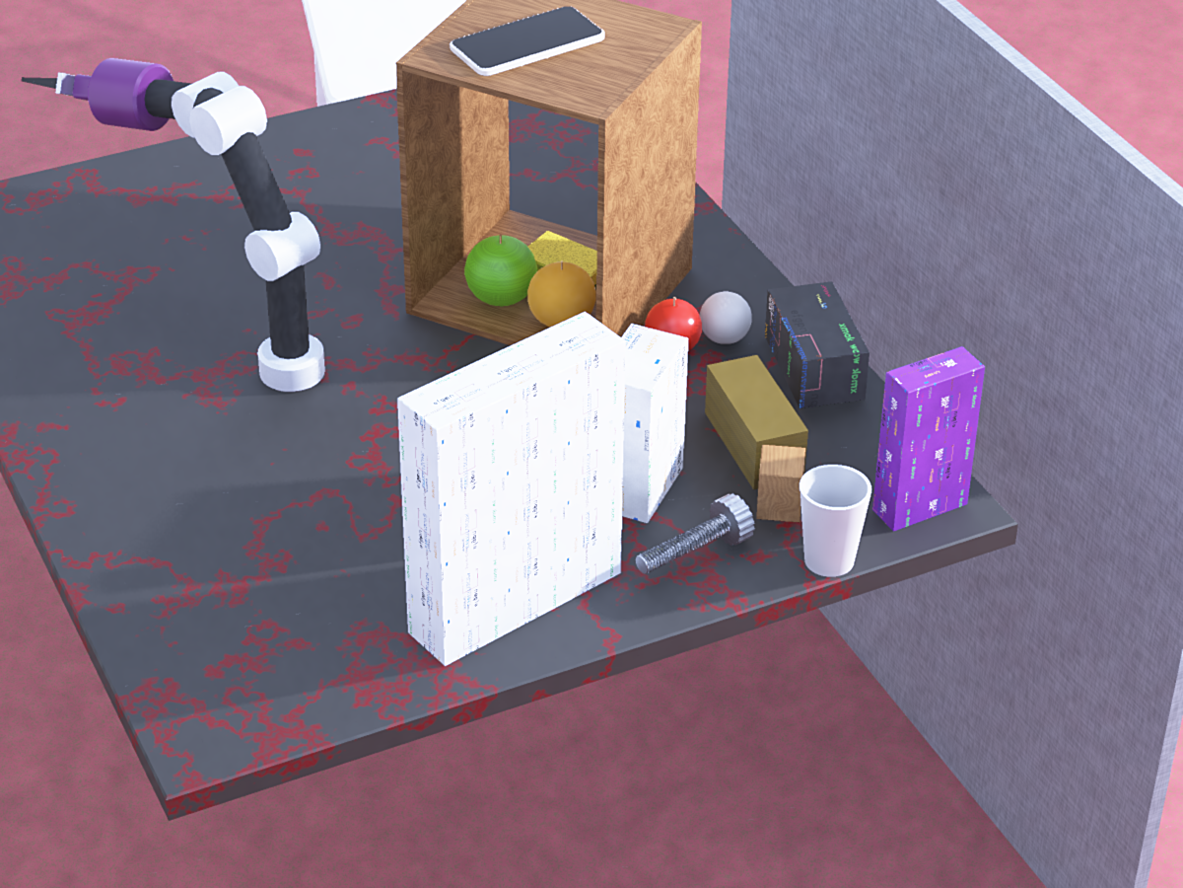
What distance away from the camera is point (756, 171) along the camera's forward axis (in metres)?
3.483

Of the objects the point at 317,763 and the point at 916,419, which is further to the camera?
the point at 916,419

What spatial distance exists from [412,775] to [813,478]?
1083mm

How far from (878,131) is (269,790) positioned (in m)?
1.154

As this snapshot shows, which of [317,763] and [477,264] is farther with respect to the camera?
[477,264]

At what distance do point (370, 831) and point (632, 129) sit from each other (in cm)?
110.9

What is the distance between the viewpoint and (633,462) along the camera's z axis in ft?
8.362

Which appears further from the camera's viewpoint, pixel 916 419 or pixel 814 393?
pixel 814 393

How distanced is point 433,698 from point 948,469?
56.9 cm

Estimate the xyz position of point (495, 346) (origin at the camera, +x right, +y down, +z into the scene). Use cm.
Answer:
(-10.4, -10.5, 282.0)

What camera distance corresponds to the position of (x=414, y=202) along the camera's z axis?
2789 millimetres

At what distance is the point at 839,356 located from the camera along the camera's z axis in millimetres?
2707

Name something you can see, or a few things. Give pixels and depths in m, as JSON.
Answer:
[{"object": "phone", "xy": [526, 40], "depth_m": 2.693}, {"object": "bolt", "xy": [721, 524], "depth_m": 2.541}]

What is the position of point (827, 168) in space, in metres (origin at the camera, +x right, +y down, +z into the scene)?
(0.299, -0.349, 3.294)

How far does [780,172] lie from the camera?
341.9cm

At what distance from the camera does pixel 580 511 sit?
8.003 feet

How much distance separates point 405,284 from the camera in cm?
284.3

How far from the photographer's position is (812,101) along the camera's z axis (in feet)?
10.767
